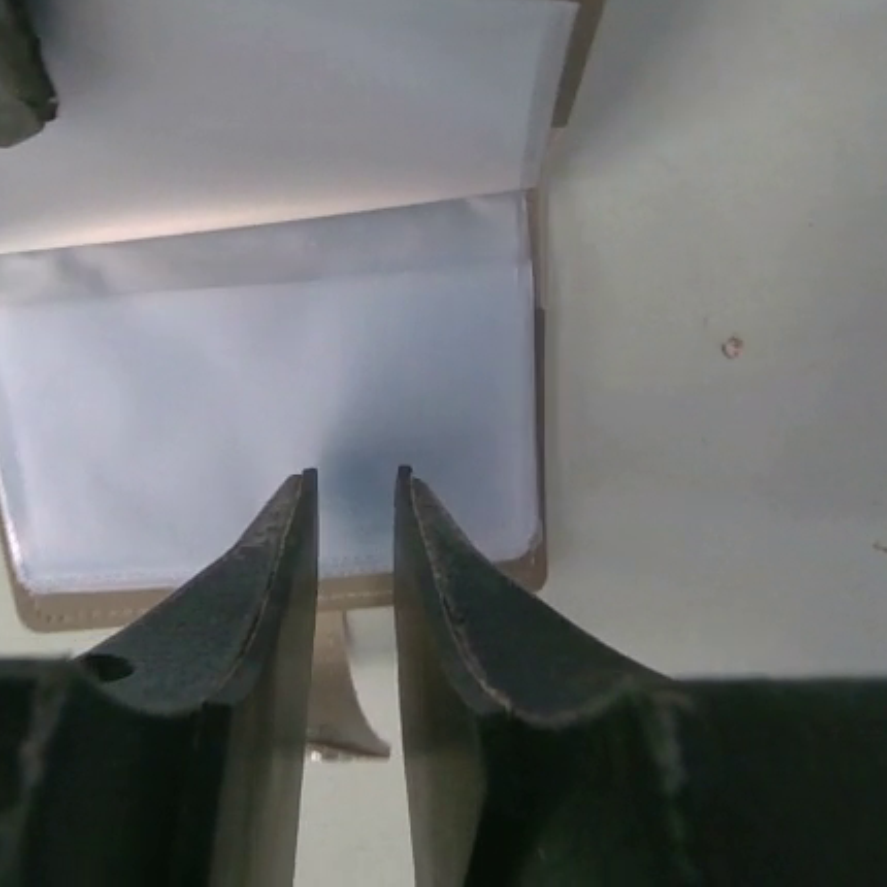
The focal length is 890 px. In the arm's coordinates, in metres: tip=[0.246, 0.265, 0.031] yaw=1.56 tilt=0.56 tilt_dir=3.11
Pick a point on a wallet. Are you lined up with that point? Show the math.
Wallet: at (265, 392)
Where the gripper would land: (352, 466)
Error right in the image ≈ -0.015 m
Error up in the image ≈ 0.015 m
Image right, in the arm's axes = (cos(yaw), sin(yaw)) = (cos(1.56), sin(1.56)) = (0.011, 1.000)
Image up, in the arm's axes = (-sin(yaw), cos(yaw)) = (-1.000, 0.011)
Move = error right * image right + error up * image up = -0.015 * (0.011, 1.000) + 0.015 * (-1.000, 0.011) = (-0.015, -0.015) m
New position = tip + move = (0.246, 0.265) + (-0.015, -0.015) = (0.231, 0.250) m
Length of the move = sqrt((-0.015)^2 + (-0.015)^2) = 0.021 m
Lined up (within 0.02 m)? 0.021 >= 0.02, so no
